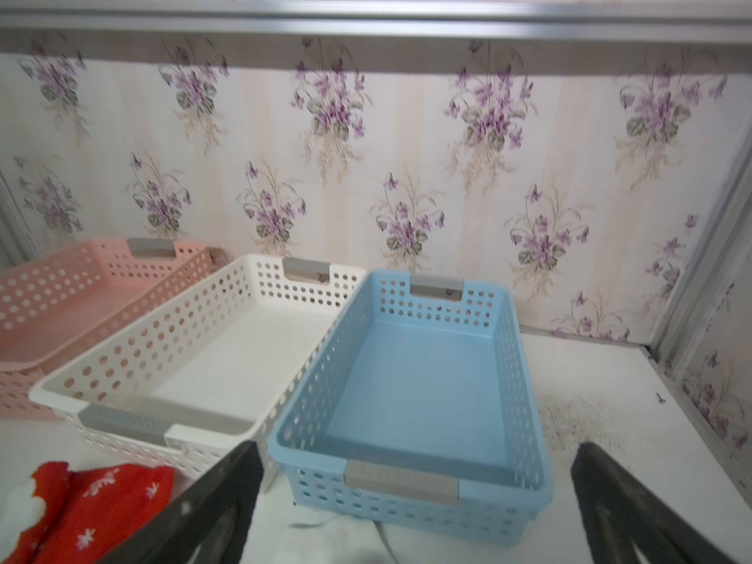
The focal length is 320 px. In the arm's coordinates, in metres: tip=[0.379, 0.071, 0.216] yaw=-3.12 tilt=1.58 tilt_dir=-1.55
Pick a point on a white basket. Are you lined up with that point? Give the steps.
White basket: at (183, 386)
Going straight down, the gripper lands: below the image
Offset right in the image ≈ -0.268 m
Offset up in the image ≈ 0.224 m
Image right, in the arm's axes = (cos(yaw), sin(yaw)) = (cos(-3.12), sin(-3.12)) = (-1.000, -0.022)
Image up, in the arm's axes = (-sin(yaw), cos(yaw)) = (0.022, -1.000)
Move = offset right × image right + offset up × image up = -0.268 × (-1.000, -0.022) + 0.224 × (0.022, -1.000) = (0.273, -0.218) m
Target = tip + move = (0.379, 0.071) + (0.273, -0.218) = (0.652, -0.147) m
Length of the move = √(0.273² + (-0.218)²) = 0.349 m
Lined up (within 0.02 m)? 0.349 ≥ 0.02, so no
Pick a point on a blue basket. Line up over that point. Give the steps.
Blue basket: at (405, 439)
Going straight down, the gripper lands: below the image
Offset right in the image ≈ 0.001 m
Offset up in the image ≈ 0.167 m
Image right, in the arm's axes = (cos(yaw), sin(yaw)) = (cos(-3.12), sin(-3.12)) = (-1.000, -0.022)
Image up, in the arm's axes = (-sin(yaw), cos(yaw)) = (0.022, -1.000)
Move = offset right × image right + offset up × image up = 0.001 × (-1.000, -0.022) + 0.167 × (0.022, -1.000) = (0.003, -0.167) m
Target = tip + move = (0.379, 0.071) + (0.003, -0.167) = (0.382, -0.096) m
Length of the move = √(0.003² + (-0.167)²) = 0.167 m
Lined up before moving (within 0.02 m)? 0.167 ≥ 0.02, so no
